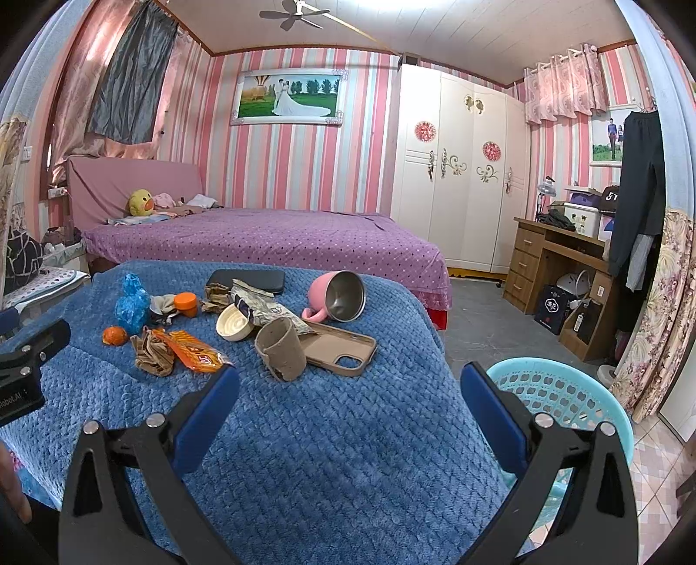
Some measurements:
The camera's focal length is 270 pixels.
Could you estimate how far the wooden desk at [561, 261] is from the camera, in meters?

1.622 m.

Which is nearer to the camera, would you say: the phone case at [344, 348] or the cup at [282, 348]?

The cup.

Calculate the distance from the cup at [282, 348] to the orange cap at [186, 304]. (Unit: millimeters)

213 mm.

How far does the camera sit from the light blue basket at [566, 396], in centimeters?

28.8 cm.

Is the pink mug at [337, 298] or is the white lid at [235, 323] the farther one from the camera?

The pink mug.

